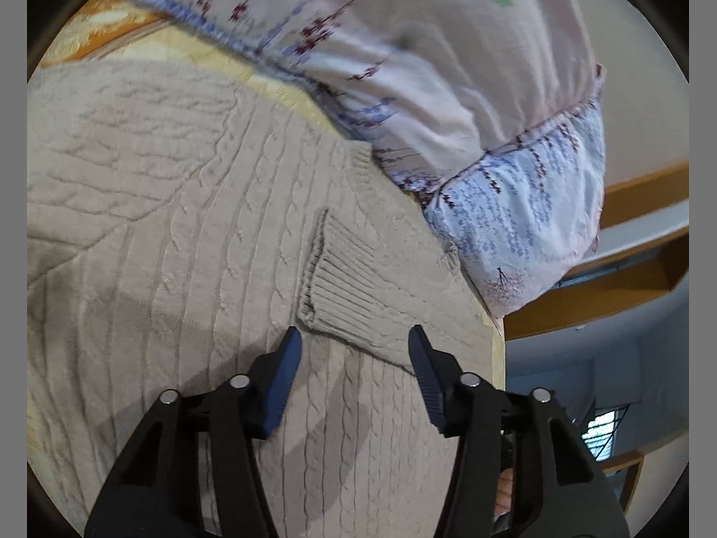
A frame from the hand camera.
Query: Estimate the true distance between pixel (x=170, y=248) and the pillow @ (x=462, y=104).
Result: approximately 0.259 meters
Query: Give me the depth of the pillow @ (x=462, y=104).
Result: approximately 0.194 meters
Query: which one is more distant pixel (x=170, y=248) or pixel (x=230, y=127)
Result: pixel (x=230, y=127)
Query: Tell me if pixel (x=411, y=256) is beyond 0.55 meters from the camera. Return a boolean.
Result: false
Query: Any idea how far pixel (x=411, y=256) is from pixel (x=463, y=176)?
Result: approximately 0.135 meters
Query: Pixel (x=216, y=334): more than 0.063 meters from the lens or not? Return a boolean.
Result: true
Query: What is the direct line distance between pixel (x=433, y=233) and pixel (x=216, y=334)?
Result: approximately 0.278 meters
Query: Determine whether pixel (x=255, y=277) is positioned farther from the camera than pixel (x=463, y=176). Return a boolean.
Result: false
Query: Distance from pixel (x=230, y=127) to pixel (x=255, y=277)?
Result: approximately 0.085 meters
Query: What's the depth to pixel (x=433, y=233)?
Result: approximately 0.311 meters
